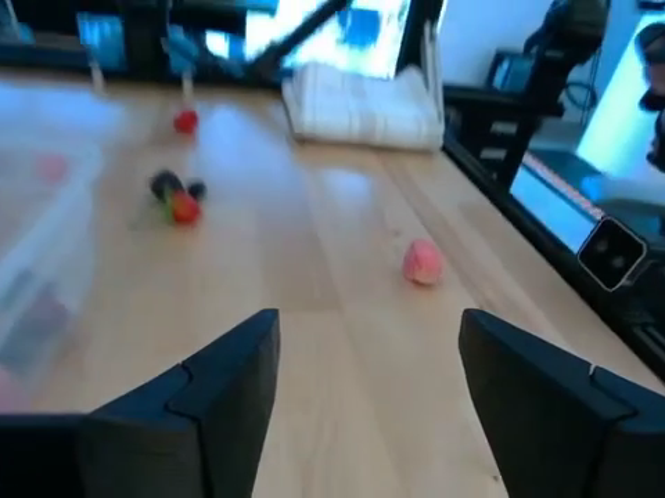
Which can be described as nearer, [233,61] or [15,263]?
[15,263]

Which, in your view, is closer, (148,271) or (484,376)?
(484,376)

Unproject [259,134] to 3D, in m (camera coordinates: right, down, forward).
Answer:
(-0.079, -0.124, 0.486)

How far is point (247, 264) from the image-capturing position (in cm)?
29.9

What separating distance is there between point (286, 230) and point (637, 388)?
288 mm

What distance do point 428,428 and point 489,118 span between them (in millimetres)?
553

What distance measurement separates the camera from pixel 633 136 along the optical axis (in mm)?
2463

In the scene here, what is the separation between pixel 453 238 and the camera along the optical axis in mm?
369

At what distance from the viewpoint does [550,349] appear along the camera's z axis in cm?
8.2

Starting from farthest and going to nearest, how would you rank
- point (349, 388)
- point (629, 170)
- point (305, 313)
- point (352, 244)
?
point (629, 170) → point (352, 244) → point (305, 313) → point (349, 388)

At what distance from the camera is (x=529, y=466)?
0.08 m

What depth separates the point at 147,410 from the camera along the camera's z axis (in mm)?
60

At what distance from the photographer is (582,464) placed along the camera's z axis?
0.06 m

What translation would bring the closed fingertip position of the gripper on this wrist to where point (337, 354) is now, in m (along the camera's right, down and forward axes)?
(-0.006, 0.038, 0.138)

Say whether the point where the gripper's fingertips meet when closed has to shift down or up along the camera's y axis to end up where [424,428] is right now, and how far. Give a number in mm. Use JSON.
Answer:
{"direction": "down", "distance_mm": 67}

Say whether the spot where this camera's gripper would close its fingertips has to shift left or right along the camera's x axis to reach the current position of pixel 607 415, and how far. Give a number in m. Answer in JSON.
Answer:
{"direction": "right", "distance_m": 0.027}

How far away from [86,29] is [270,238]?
26.54 inches

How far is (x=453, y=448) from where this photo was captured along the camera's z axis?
0.692 feet

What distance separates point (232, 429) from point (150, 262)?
0.23 m

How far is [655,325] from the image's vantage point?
304 mm

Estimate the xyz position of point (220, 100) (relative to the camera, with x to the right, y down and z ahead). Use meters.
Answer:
(-0.140, -0.187, 0.561)

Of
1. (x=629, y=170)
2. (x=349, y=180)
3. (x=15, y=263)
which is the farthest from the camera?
(x=629, y=170)

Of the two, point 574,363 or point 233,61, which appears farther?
point 233,61

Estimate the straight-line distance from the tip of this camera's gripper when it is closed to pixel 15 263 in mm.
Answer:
124

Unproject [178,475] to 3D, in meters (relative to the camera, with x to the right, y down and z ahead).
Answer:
(-0.019, 0.028, 0.054)

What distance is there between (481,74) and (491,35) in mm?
213

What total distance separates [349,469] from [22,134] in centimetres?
40.5
